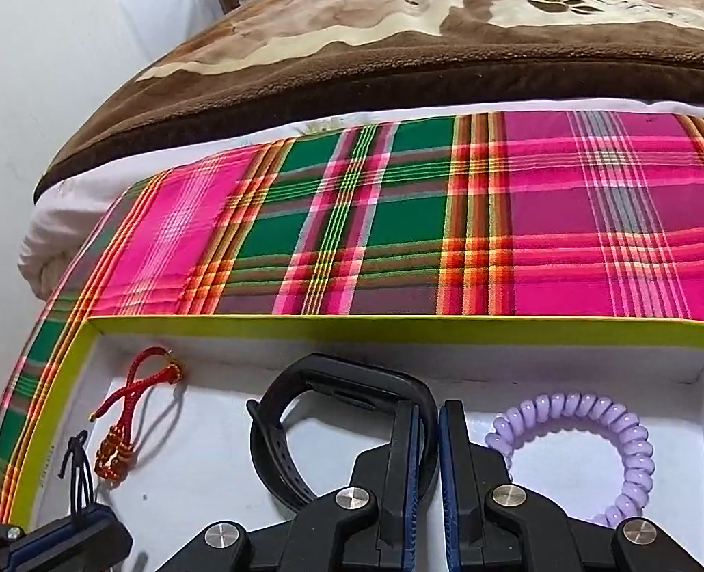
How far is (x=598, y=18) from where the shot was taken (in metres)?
0.474

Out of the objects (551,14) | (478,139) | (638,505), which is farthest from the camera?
(551,14)

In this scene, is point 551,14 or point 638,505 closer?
point 638,505

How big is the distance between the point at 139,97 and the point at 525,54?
619 millimetres

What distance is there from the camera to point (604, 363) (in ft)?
0.355

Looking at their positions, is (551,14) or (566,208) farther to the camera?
(551,14)

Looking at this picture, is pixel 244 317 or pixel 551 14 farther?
pixel 551 14

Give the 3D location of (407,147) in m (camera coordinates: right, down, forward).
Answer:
(0.030, -0.081, 0.236)

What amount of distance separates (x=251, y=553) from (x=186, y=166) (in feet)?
1.072

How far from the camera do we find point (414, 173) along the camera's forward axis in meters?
0.219

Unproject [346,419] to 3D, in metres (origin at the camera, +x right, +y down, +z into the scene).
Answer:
(-0.003, 0.046, 0.143)

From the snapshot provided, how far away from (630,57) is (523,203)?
24.3 centimetres

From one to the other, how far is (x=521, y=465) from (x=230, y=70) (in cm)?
71.9

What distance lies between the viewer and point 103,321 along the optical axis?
189mm

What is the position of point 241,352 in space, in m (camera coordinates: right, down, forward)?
(-0.044, 0.026, 0.162)

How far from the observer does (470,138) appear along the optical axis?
0.224 meters

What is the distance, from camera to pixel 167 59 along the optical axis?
0.756 metres

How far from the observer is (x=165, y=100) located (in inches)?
23.52

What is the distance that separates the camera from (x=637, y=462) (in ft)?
0.305

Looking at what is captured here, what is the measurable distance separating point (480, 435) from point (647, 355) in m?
0.058

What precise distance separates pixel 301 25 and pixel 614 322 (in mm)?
834

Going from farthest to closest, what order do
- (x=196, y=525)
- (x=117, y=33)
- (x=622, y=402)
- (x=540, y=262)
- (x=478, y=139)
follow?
(x=117, y=33) → (x=478, y=139) → (x=540, y=262) → (x=196, y=525) → (x=622, y=402)

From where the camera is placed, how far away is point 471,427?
0.408 feet
